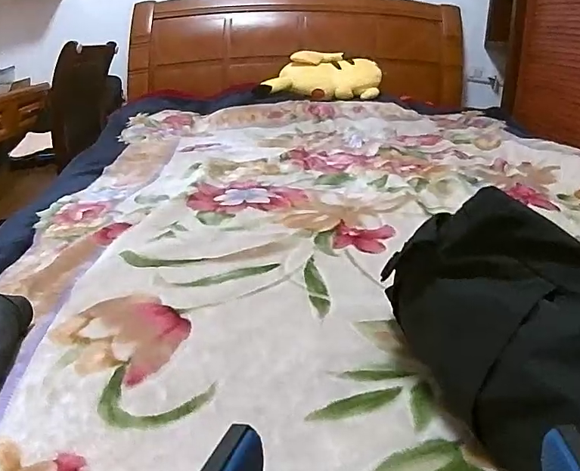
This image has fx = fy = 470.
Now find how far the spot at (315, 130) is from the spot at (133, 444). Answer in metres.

1.108 m

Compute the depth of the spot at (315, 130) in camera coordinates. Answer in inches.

50.6 in

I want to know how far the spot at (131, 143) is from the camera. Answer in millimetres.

1207 mm

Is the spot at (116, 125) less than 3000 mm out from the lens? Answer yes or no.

yes

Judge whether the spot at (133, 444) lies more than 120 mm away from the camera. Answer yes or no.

yes

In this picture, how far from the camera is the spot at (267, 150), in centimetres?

106.7 cm

